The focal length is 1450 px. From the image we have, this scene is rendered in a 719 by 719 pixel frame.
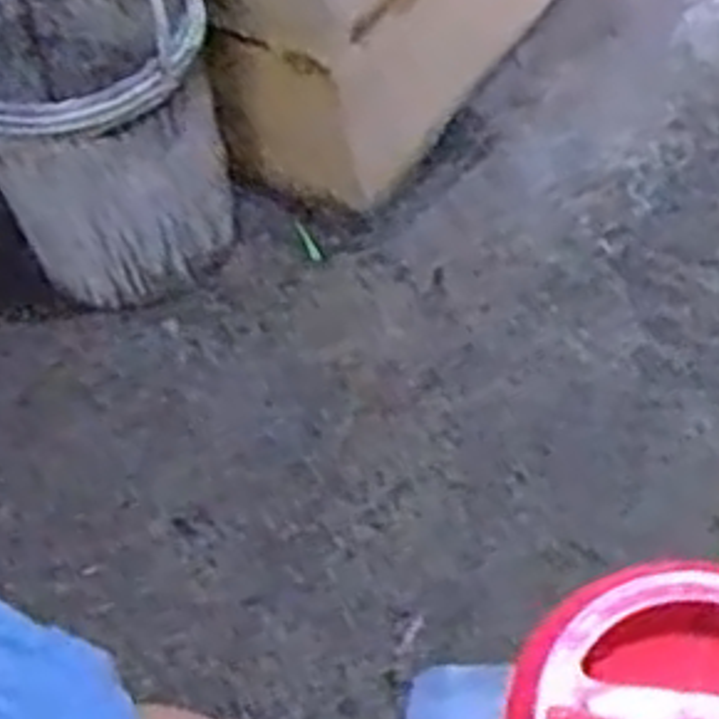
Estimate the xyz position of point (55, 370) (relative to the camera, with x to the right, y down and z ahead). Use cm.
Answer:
(-38.9, 1.4, 191.0)

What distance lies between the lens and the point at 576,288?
1.823m

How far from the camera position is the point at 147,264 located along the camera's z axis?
1.872 m

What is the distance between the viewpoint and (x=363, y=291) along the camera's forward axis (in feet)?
6.083

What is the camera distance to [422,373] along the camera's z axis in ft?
5.735

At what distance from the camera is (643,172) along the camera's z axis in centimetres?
191.0

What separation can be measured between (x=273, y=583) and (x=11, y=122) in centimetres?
59.8

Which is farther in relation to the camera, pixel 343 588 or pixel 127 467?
pixel 127 467

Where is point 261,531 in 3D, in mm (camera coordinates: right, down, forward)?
(-111, 197, 1682)

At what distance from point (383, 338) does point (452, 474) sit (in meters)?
0.221

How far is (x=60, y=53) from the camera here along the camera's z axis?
6.215 ft

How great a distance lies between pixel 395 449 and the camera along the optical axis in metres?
1.668

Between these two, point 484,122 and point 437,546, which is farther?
point 484,122

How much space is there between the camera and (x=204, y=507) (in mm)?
1746

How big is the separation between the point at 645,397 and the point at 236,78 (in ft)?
2.222

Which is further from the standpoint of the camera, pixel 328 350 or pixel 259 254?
pixel 259 254

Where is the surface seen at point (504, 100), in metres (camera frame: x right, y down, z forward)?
(0.203, -0.362, 2.018)

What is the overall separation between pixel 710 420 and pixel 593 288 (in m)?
0.239

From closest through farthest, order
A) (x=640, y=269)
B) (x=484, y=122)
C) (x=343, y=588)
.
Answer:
(x=343, y=588) → (x=640, y=269) → (x=484, y=122)

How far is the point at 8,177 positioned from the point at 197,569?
0.517 meters

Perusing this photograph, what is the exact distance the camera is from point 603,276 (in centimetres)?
181.2

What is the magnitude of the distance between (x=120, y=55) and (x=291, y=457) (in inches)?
21.46

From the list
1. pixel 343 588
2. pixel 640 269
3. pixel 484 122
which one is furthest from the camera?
pixel 484 122
